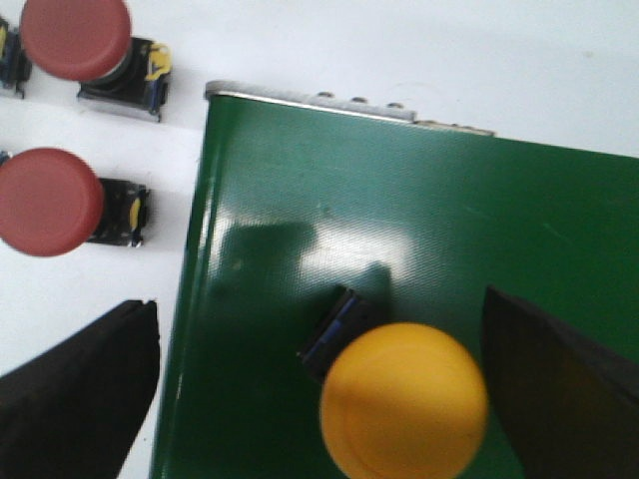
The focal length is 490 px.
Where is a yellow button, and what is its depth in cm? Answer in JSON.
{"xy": [404, 411], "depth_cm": 11.4}
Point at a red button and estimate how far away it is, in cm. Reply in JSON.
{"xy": [52, 195], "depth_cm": 17.2}
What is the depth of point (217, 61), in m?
0.255
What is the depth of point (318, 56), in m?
0.260
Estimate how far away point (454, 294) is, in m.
0.188
